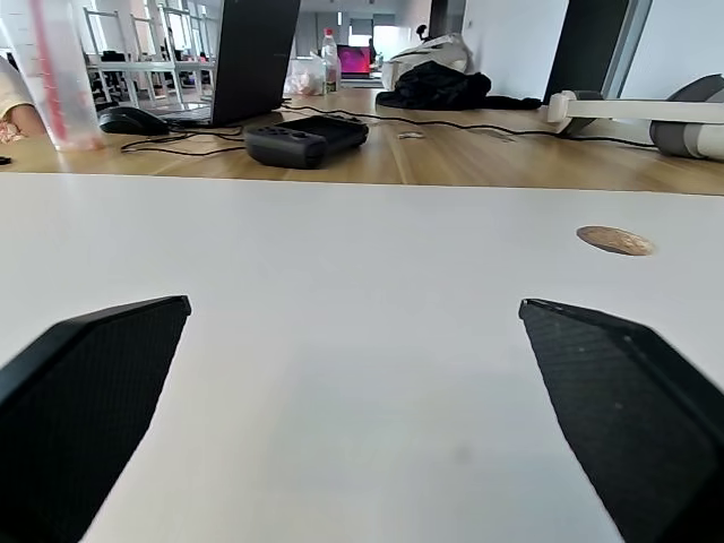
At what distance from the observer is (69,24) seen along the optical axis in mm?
400

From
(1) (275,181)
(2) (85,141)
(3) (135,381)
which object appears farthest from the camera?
(2) (85,141)

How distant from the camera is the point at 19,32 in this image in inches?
14.70

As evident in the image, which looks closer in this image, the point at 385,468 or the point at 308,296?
the point at 385,468

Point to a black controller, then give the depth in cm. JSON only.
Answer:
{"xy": [307, 138], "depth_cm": 40.6}

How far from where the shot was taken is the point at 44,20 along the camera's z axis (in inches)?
15.03

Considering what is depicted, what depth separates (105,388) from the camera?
66 millimetres

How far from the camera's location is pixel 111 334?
68 millimetres

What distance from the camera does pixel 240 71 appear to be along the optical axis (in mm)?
638

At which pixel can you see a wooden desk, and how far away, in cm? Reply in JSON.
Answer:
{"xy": [475, 158], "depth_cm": 49.2}

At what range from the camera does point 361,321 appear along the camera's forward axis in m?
0.18

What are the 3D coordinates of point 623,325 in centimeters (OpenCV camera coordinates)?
(4.7, 0.6, 6.2)

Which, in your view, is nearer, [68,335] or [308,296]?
[68,335]

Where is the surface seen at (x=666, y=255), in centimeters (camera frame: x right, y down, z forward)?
(21.8, -2.5, 24.6)

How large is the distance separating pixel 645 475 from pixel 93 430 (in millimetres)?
91

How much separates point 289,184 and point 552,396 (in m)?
0.34

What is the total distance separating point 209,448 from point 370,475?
0.06m

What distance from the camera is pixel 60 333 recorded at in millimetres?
61

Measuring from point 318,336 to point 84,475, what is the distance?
0.373ft
